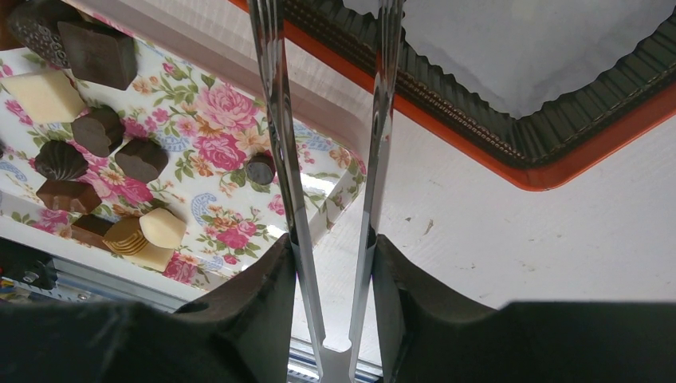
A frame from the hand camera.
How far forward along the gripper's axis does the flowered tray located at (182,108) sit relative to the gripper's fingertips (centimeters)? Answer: roughly 8.3 centimeters
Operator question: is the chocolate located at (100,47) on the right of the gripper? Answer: no
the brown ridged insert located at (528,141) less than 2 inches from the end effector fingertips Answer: no
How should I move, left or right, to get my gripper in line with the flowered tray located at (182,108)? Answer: left
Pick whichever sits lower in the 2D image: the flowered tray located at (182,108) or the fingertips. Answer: the fingertips
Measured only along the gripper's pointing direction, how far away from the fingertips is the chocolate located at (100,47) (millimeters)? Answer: roughly 76 millimeters
